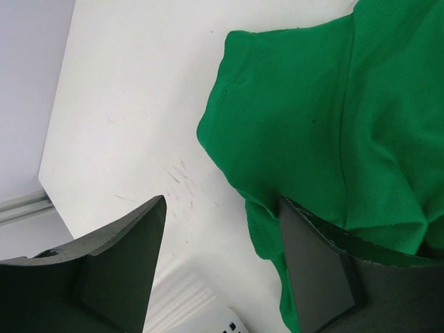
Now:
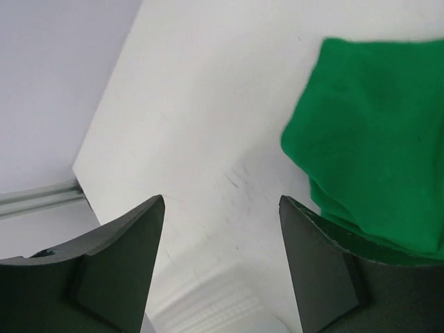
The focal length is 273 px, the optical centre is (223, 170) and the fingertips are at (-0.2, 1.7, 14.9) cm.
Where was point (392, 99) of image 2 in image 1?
[286, 86]
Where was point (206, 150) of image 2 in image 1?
[148, 149]
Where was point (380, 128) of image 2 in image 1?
[280, 115]
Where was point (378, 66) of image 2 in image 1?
[272, 56]
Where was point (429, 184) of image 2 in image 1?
[328, 164]
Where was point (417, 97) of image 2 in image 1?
[307, 82]
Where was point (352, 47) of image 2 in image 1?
[252, 38]
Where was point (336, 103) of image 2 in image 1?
[242, 94]
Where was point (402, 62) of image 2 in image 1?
[292, 50]
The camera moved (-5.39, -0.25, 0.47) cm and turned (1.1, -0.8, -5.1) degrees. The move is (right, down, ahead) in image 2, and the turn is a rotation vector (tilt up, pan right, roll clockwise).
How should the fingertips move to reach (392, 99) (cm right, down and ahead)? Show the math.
In image 1: (286, 86)
Lens distortion: small
With the camera's turn undone = (286, 86) rotated by (-1.1, 0.8, 5.1) degrees = (297, 97)
Disparity in x = 297 - 392 = -95 px
Pixels from centre = 297 - 223 = 74 px
Depth = (focal length · move right - pixels from centre · move ahead) / disparity = (273 · (-5.39) - 74 · 0.47) / (-95) = (-1471.47 - 34.78) / (-95) = -1506.25 / (-95) = 15.9 cm
Right of the camera ≈ 10.0 cm
Down from the camera ≈ -4.2 cm
Offset = (right, down, depth) - fingertips = (10.0, -4.2, 15.9) - (-0.2, 1.7, 14.9) = (10.2, -5.9, 1.0) cm
Would closing now pinch that exact spot? no
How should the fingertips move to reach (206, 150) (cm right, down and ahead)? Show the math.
In image 1: (148, 149)
Lens distortion: small
With the camera's turn undone = (148, 149) rotated by (-1.1, 0.8, 5.1) degrees = (154, 148)
Disparity in x = 154 - 206 = -52 px
Pixels from centre = 154 - 223 = -69 px
Depth = (focal length · move right - pixels from centre · move ahead) / disparity = (273 · (-5.39) - (-69) · 0.47) / (-52) = (-1471.47 - (-32.43)) / (-52) = -1439.04 / (-52) = 27.7 cm
Right of the camera = (x - centre x) · depth / focal length = (206 - 223) · 27.7 / 273 = -1.7 cm
Down from the camera = (y - centre y) · depth / focal length = (150 - 170) · 27.7 / 273 = -2.0 cm
Offset = (right, down, depth) - fingertips = (-1.7, -2.0, 27.7) - (-0.2, 1.7, 14.9) = (-1.5, -3.7, 12.8) cm
Would closing now pinch that exact spot? no
